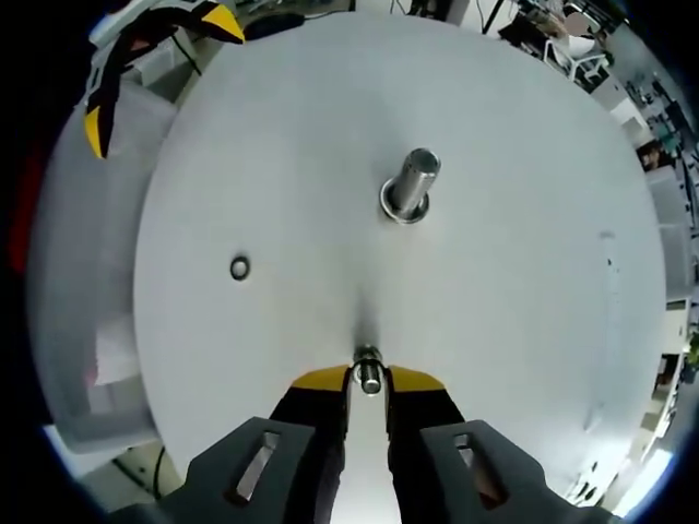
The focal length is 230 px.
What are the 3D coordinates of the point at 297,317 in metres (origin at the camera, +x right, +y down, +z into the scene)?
(-0.045, 0.037, 0.163)

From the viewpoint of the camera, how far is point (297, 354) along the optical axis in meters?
0.159

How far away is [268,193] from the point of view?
17.5 centimetres

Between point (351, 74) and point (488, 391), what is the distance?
1.158 ft

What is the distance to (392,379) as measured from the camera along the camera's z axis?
91 millimetres

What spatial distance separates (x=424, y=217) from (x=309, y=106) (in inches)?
6.30

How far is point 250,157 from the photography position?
0.180 meters

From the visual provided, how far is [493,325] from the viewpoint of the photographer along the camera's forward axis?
0.165 m

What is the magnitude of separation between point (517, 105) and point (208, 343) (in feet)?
1.484

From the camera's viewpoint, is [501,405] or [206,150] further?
[206,150]

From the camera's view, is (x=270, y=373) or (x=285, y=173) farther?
(x=285, y=173)

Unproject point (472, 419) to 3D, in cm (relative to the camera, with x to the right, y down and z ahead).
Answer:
(10.0, 13.5, 15.4)

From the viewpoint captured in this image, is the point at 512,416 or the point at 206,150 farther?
the point at 206,150

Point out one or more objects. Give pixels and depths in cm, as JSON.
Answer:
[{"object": "small washer", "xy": [369, 379], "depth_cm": 11.5}, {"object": "large bolt", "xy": [410, 185], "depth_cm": 12.4}]

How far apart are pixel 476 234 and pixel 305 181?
0.486 ft

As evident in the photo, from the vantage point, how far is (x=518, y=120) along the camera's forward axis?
0.653 feet

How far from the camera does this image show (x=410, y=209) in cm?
15.4

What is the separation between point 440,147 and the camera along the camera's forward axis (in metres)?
0.186
